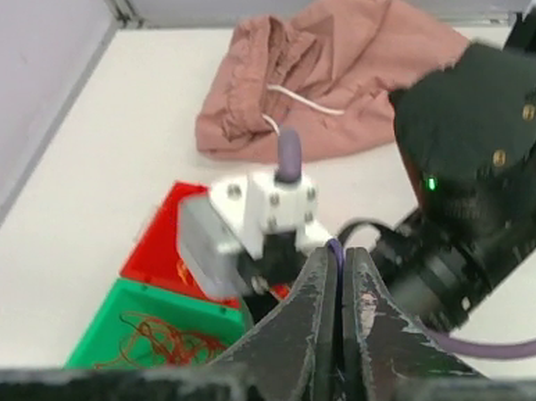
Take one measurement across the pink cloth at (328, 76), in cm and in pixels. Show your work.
Actual size ≈ 36.1 cm
Endpoints: (196, 130), (451, 27)
Size in the image = sqrt((451 - 196)^2 + (130 - 27)^2) = 275 px
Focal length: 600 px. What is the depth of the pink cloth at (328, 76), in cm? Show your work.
Depth = focal length * actual size / size in the image = 600 * 36.1 / 275 = 78.8 cm
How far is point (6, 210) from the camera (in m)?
0.779
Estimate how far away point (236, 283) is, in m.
0.221
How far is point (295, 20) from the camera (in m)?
0.798
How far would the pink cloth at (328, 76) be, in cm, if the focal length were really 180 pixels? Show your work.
Depth = focal length * actual size / size in the image = 180 * 36.1 / 275 = 23.6 cm
